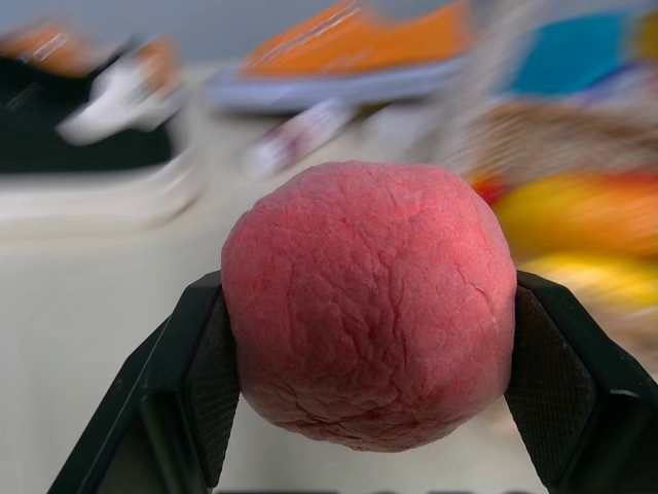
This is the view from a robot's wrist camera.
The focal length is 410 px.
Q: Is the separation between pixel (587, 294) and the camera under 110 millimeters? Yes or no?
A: no
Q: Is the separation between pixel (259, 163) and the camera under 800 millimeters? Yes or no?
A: yes
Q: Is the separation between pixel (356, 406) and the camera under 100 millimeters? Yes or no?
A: yes
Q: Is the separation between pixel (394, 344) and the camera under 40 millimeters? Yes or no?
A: no
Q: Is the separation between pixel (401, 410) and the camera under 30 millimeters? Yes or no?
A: no
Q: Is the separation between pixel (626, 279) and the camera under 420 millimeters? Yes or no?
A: yes
